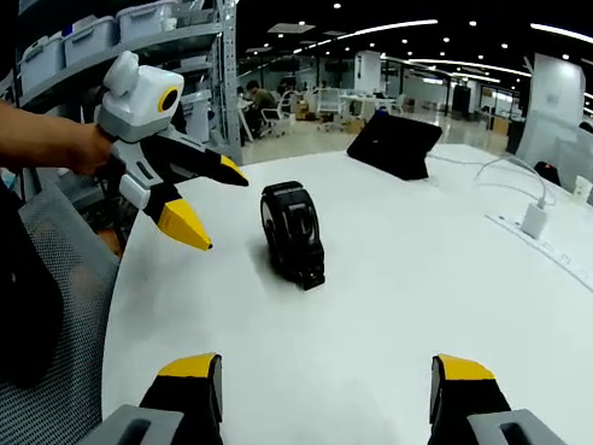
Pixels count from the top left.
the tape measure at [291, 230] to point [383, 179] straight line: 33.7 cm
point [256, 100] to point [341, 292] straight line: 392.8 cm
point [363, 28] to point [470, 107] straight line: 297.7 cm
point [370, 208] to point [233, 285] straight line: 24.5 cm
depth of the tape measure at [291, 230]: 24.3 cm
point [341, 292] camera distance: 24.3 cm
point [363, 28] minus point [370, 208] depth: 373.7 cm
point [256, 100] distance from viewpoint: 358.9 cm
